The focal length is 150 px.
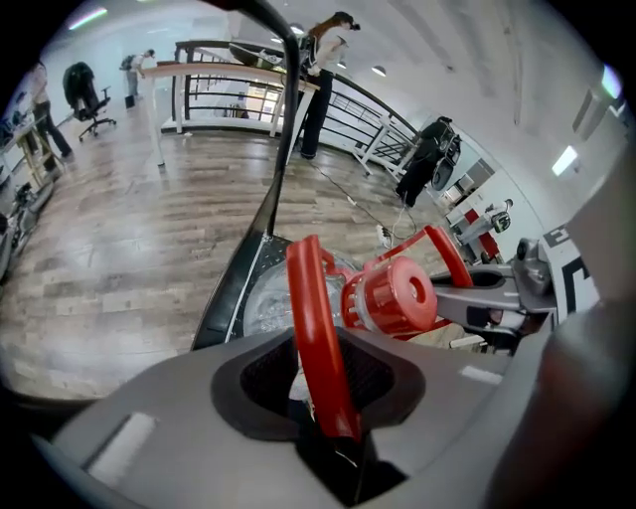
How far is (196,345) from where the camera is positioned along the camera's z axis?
140 mm

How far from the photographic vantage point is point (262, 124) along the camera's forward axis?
4.914 feet

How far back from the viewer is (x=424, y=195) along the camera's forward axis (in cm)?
320.0

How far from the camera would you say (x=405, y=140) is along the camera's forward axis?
1.68 metres

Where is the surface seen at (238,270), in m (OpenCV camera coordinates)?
(-0.145, 0.033, 0.262)

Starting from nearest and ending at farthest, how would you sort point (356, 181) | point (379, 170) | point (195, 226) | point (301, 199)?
point (195, 226) < point (301, 199) < point (356, 181) < point (379, 170)

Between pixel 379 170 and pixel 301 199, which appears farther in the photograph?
pixel 379 170

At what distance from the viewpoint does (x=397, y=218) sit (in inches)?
67.78

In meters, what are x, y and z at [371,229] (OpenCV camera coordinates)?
(0.508, -0.226, 1.332)

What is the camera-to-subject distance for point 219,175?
36.87 inches

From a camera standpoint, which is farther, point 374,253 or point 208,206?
point 374,253

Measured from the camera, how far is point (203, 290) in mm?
580

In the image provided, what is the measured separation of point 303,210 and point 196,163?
98.1cm

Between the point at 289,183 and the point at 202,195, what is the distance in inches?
27.00

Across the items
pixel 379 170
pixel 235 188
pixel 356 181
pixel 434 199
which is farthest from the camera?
pixel 434 199

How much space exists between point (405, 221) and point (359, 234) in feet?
3.40

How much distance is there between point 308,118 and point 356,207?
104.0cm

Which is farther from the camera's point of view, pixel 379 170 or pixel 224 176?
pixel 379 170

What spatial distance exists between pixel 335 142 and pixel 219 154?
1.78 meters

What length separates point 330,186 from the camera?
142.5 cm

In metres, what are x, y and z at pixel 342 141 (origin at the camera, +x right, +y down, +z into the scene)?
(0.437, -1.890, 2.161)

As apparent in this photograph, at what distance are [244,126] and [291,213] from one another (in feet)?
4.72

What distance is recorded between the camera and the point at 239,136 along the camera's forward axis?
51.62 inches
